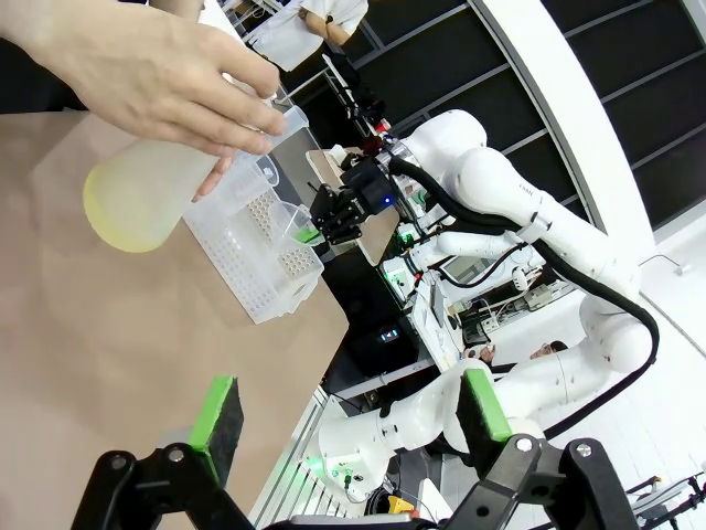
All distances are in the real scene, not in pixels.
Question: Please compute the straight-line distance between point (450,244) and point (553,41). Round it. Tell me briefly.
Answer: Roughly 3.4 m in a straight line.

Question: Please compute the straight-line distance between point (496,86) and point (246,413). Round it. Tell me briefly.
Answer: Roughly 4.6 m in a straight line.

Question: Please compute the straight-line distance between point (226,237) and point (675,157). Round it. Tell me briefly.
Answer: Roughly 5.2 m in a straight line.

